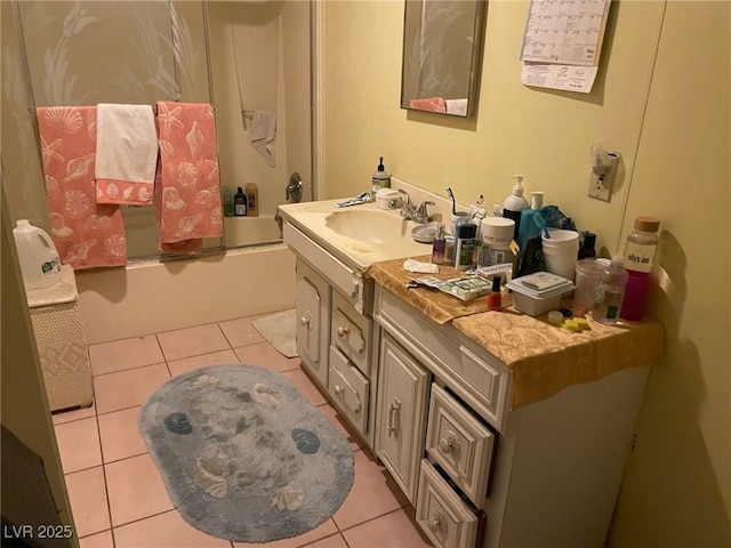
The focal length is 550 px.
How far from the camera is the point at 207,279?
114 inches

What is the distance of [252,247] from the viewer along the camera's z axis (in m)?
3.00

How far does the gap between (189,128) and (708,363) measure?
2.28 metres

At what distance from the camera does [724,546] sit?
1.30 metres

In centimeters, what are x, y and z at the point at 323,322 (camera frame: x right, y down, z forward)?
(-16, 19, 213)

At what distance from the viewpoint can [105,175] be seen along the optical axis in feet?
8.12

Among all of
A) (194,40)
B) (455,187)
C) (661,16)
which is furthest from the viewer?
(194,40)

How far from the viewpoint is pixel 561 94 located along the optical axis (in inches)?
60.1

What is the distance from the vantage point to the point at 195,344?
9.03 feet

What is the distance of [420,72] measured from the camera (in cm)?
208

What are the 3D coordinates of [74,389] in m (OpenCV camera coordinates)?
(-1.15, 0.46, 2.19)

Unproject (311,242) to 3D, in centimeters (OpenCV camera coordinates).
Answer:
(-20, -12, 204)

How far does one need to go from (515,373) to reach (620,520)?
30.0 inches

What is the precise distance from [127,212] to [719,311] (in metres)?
2.46

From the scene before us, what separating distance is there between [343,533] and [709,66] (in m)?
1.56

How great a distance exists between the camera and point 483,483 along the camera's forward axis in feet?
4.33

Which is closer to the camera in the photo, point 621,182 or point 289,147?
point 621,182

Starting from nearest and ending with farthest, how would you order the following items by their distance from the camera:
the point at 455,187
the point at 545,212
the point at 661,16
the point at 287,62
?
the point at 661,16 < the point at 545,212 < the point at 455,187 < the point at 287,62

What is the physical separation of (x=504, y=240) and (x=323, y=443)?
1.05 metres

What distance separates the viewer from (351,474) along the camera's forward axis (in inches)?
75.7

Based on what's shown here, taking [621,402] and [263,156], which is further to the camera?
[263,156]

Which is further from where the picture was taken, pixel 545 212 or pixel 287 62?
pixel 287 62

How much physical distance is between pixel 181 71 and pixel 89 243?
924 millimetres
